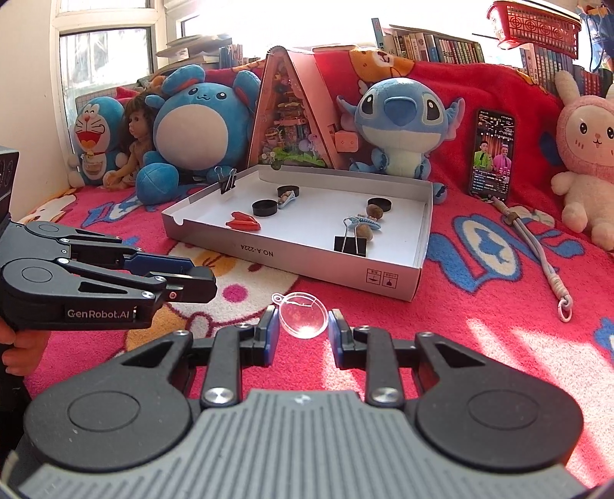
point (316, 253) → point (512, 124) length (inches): 17
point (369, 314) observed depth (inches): 9
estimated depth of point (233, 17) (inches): 27
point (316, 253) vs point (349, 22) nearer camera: point (316, 253)
